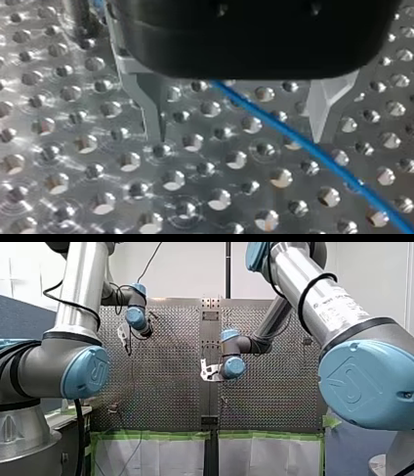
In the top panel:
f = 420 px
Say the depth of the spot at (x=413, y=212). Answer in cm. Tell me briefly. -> The camera sees the spot at (x=413, y=212) at a depth of 17.3 centimeters.
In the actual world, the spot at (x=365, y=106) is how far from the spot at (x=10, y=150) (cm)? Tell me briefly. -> The Euclidean distance from the spot at (x=365, y=106) to the spot at (x=10, y=150) measures 16.0 centimeters.
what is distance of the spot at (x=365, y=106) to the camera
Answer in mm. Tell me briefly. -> From where the picture was taken, the spot at (x=365, y=106) is about 204 millimeters away.
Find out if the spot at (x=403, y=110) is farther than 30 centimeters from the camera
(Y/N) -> N
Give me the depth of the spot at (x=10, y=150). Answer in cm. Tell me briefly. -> The estimated depth of the spot at (x=10, y=150) from the camera is 17.2 centimeters.
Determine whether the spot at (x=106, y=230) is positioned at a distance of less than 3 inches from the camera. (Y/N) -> N
